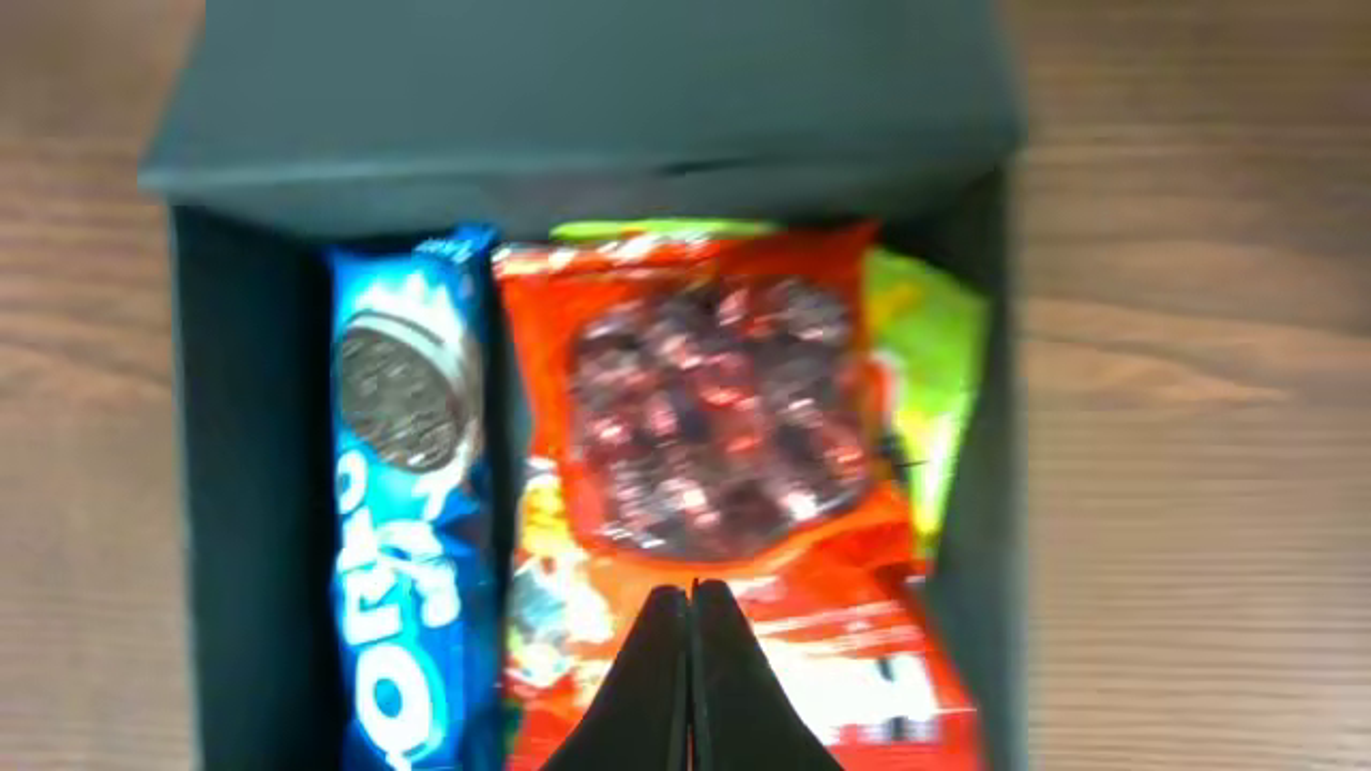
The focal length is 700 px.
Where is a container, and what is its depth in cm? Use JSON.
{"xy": [226, 472], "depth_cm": 17.4}
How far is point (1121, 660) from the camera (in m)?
0.23
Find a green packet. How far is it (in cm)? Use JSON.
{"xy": [930, 386], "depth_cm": 17.8}
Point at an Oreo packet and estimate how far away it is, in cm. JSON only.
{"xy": [408, 515], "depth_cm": 19.6}
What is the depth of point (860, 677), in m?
0.17
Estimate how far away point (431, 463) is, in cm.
19.7
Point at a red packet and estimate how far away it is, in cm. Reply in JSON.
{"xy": [707, 429], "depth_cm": 17.8}
